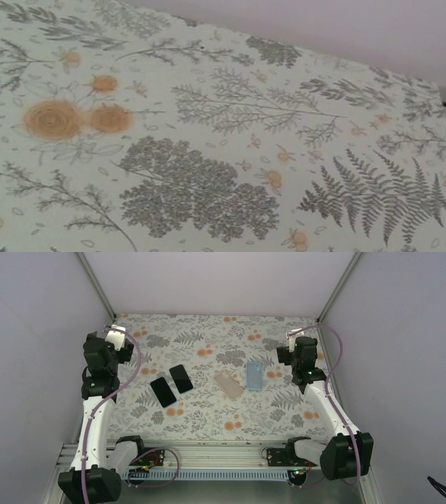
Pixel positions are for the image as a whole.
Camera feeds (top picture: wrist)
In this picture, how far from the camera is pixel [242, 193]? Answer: ~0.381 meters
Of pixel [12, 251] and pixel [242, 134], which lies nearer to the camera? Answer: pixel [12, 251]
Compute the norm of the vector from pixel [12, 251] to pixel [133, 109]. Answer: ~0.146 meters
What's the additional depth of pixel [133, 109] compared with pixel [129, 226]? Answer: ~0.068 meters
